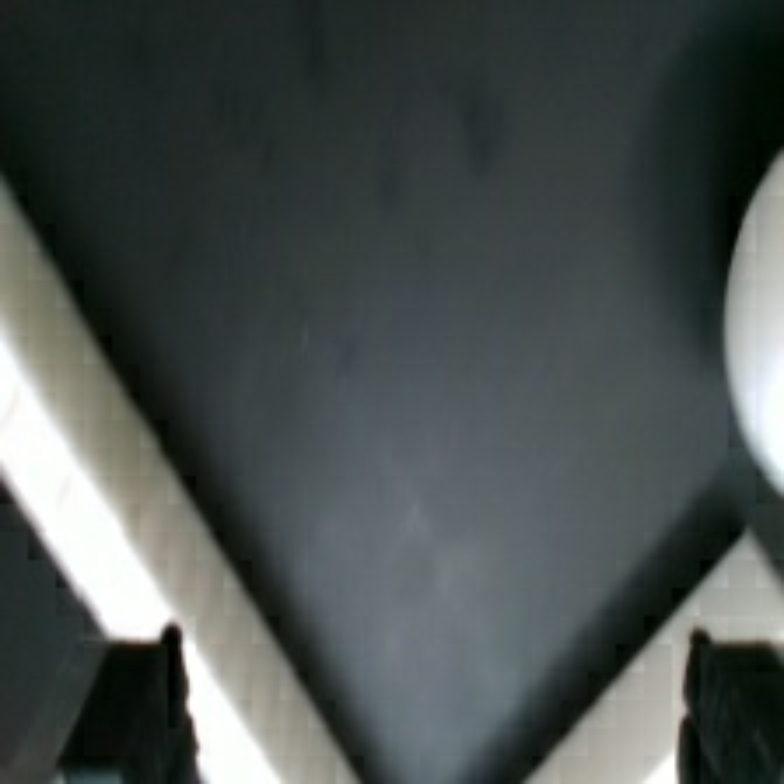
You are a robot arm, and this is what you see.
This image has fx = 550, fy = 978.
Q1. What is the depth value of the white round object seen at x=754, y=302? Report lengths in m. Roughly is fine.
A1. 0.15 m

